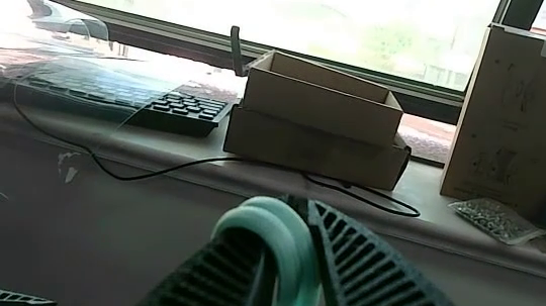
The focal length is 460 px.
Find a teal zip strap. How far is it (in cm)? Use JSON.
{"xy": [277, 232], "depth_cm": 11.4}
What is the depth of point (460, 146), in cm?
52.6
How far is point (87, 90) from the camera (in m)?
0.544
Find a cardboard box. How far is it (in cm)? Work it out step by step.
Pixel: (259, 136)
Endpoints: (227, 132), (406, 165)
Size in pixels = sqrt((406 - 227)^2 + (165 - 132)^2) = 182 px
Real size ≈ 19.5 cm
Distance = focal length * real size / size in pixels = 460 * 19.5 / 182 = 49.3 cm
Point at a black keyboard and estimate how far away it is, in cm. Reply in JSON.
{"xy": [178, 112], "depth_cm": 54.0}
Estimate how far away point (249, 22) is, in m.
0.948
